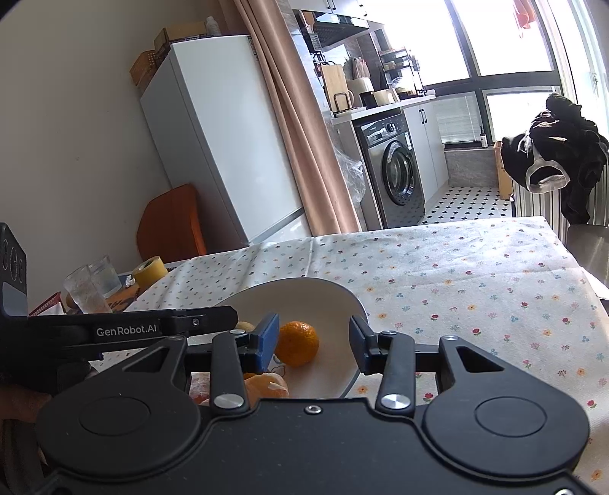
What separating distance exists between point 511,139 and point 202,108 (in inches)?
44.85

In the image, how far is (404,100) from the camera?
1735 millimetres

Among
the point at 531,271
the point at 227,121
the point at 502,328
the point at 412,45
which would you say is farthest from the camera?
the point at 412,45

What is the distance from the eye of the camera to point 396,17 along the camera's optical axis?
1.90 metres

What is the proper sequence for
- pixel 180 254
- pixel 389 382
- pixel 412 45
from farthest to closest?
pixel 412 45, pixel 180 254, pixel 389 382

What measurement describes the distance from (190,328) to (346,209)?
4.095ft

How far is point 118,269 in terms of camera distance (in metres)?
1.16

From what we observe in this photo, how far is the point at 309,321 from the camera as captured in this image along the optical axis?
27.5 cm

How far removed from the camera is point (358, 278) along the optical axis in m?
0.34

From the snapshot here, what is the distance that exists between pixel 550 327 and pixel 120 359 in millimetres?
518

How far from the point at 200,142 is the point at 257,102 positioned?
0.989ft

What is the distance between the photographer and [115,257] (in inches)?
45.13

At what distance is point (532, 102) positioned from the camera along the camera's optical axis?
159.3cm

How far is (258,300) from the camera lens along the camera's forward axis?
0.31 m

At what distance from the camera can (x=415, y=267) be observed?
32.1 cm

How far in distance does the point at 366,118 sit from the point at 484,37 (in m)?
1.49

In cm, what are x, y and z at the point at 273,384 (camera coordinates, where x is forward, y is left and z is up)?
(18.9, 2.9, -9.6)

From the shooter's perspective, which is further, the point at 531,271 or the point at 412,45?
the point at 412,45

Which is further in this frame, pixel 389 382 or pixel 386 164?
pixel 386 164

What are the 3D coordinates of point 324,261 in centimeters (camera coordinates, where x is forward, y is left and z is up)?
(41.1, -1.6, -1.3)

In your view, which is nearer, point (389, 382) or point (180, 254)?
point (389, 382)

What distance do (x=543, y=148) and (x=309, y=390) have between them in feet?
3.36

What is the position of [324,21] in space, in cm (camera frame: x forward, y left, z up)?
(132.8, -6.7, 142.0)
